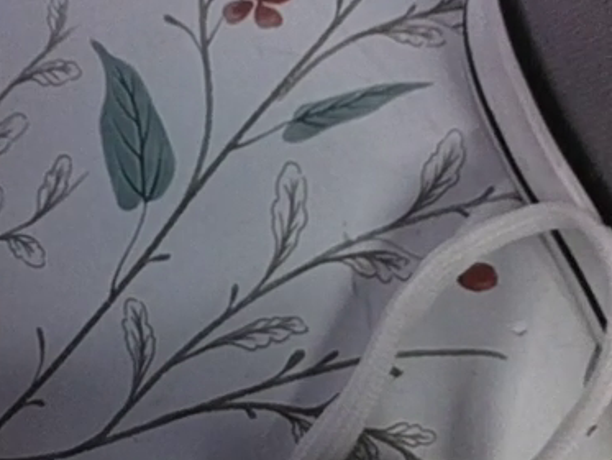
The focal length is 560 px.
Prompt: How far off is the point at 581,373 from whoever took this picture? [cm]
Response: Roughly 10.2 cm

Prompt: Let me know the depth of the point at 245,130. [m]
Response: Roughly 0.103 m

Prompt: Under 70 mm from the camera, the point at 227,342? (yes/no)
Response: No

